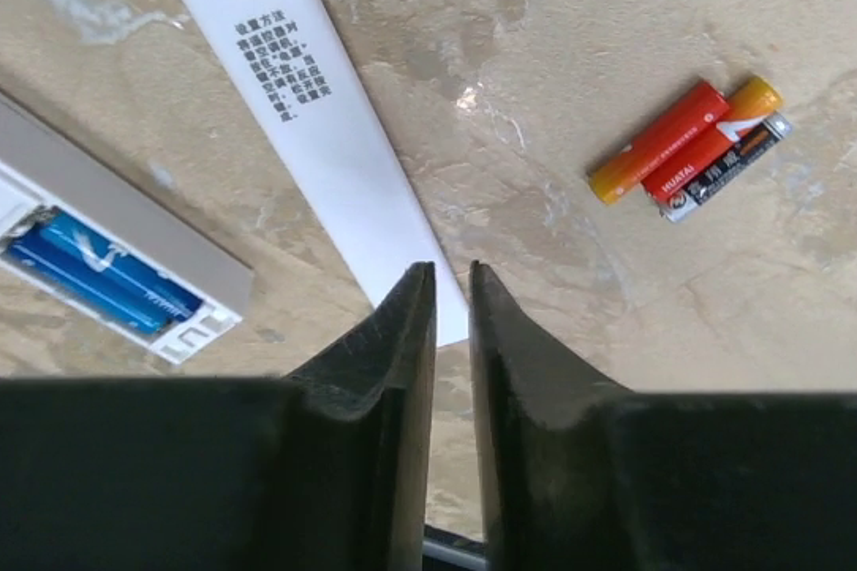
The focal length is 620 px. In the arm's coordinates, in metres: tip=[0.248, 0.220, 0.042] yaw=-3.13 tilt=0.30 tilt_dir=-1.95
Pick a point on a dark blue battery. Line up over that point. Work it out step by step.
Dark blue battery: pixel (70, 234)
Going straight down, the gripper lands at: (436, 186)
Error right in the picture ≈ -0.093 m
Error up in the picture ≈ 0.006 m (as if seen from straight overhead; perspective puts the point's pixel below the landing spot)
Picture right, in the arm's axes = (cos(yaw), sin(yaw)) = (cos(-3.13), sin(-3.13)) = (-1.000, -0.012)
Picture up, in the arm's axes = (-sin(yaw), cos(yaw)) = (0.012, -1.000)
Move = error right × picture right + error up × picture up = -0.093 × (-1.000, -0.012) + 0.006 × (0.012, -1.000) = (0.093, -0.005) m
Goal = tip + move = (0.248, 0.220) + (0.093, -0.005) = (0.341, 0.215) m
Distance to move = √(0.093² + (-0.005)²) = 0.093 m
Already lined up (within 0.02 m)? 0.093 ≥ 0.02, so no
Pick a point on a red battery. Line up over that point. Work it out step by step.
Red battery: pixel (691, 116)
Going straight down, the gripper lands at: (436, 186)
Error right in the picture ≈ 0.068 m
Error up in the picture ≈ 0.023 m
Picture right, in the arm's axes = (cos(yaw), sin(yaw)) = (cos(-3.13), sin(-3.13)) = (-1.000, -0.012)
Picture up, in the arm's axes = (-sin(yaw), cos(yaw)) = (0.012, -1.000)
Move = error right × picture right + error up × picture up = 0.068 × (-1.000, -0.012) + 0.023 × (0.012, -1.000) = (-0.068, -0.024) m
Goal = tip + move = (0.248, 0.220) + (-0.068, -0.024) = (0.180, 0.196) m
Distance to move = √((-0.068)² + (-0.024)²) = 0.072 m
Already lined up (within 0.02 m)? 0.072 ≥ 0.02, so no
